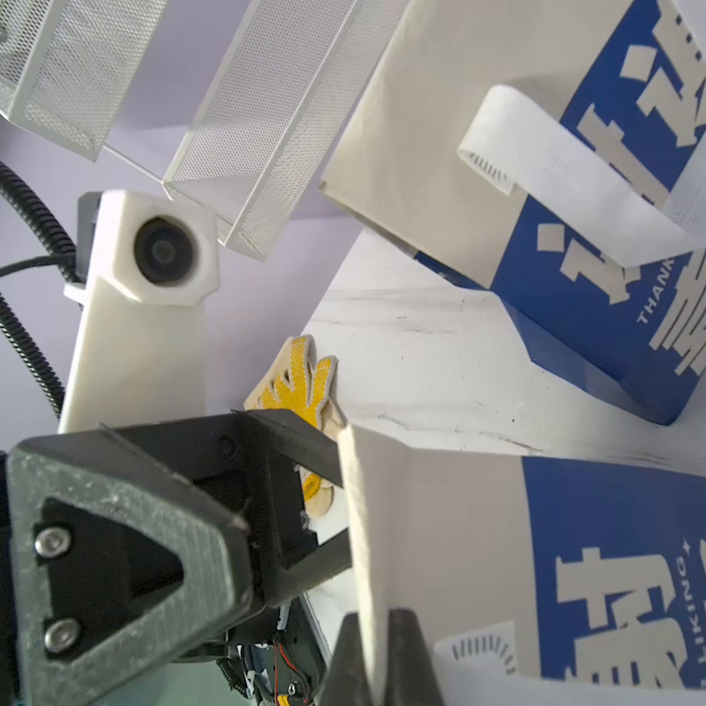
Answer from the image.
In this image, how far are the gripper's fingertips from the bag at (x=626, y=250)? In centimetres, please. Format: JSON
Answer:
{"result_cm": 19}
